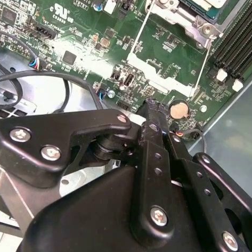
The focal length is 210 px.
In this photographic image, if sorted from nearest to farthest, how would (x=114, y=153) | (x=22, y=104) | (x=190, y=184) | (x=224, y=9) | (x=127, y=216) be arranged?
(x=127, y=216) < (x=190, y=184) < (x=114, y=153) < (x=224, y=9) < (x=22, y=104)

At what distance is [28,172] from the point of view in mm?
66

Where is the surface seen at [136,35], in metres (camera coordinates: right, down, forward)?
(0.010, -0.082, 0.190)

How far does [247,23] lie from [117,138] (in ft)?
0.534

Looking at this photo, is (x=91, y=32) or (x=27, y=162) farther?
(x=91, y=32)

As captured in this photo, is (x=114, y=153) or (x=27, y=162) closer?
(x=27, y=162)

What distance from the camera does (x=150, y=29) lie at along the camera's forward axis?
0.186 metres

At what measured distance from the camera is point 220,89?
215 millimetres

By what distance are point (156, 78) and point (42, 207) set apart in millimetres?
173

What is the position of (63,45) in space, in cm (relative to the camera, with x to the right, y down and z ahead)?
(-5.8, -7.4, 19.8)

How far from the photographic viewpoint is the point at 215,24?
0.180 meters

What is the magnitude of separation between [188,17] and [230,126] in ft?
0.359

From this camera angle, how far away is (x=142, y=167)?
81 millimetres

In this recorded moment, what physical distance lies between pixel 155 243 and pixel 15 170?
0.155 ft

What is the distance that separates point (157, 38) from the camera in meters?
0.191

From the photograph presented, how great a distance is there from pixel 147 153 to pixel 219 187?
0.045m

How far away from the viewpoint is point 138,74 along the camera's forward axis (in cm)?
21.0

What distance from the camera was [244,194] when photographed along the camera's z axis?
3.99 inches

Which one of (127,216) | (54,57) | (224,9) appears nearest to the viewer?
(127,216)

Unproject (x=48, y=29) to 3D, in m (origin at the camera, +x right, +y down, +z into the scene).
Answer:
(-0.069, -0.086, 0.190)

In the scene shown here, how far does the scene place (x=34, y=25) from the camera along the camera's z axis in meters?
0.189

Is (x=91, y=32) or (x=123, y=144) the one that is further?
(x=91, y=32)

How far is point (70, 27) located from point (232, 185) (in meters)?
0.178
